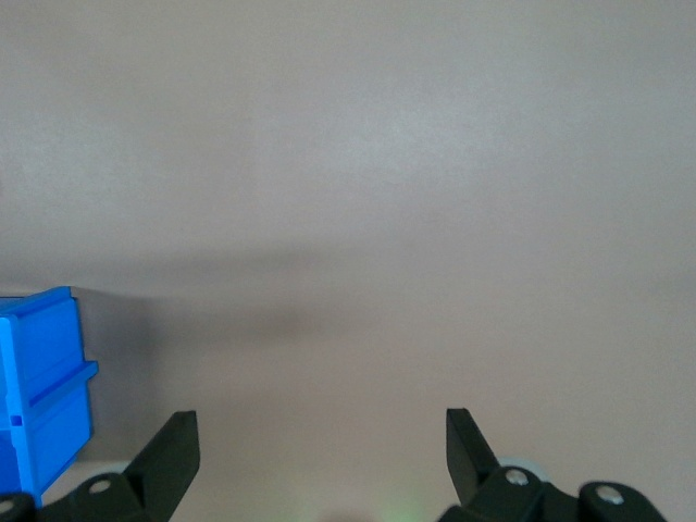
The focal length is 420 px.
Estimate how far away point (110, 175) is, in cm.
57.8
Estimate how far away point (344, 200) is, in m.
0.59
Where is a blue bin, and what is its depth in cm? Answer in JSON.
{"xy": [47, 372], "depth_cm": 53.8}
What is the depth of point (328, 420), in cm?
65.0
